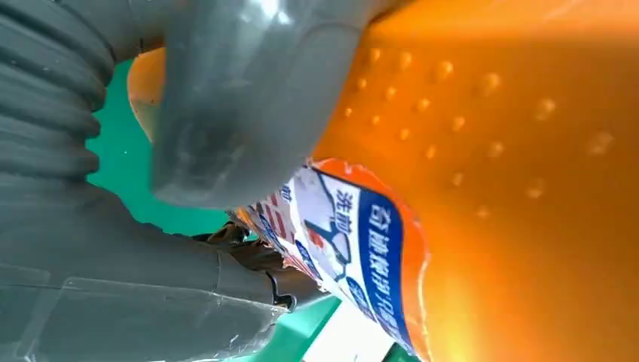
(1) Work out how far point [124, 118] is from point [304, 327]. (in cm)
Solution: 50.1
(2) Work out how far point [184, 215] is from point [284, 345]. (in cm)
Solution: 37.5
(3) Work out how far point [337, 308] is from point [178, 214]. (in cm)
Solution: 45.3
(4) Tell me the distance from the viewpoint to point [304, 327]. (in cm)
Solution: 61.6
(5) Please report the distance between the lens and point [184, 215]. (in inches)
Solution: 13.2
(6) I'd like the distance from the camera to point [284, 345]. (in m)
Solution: 0.593
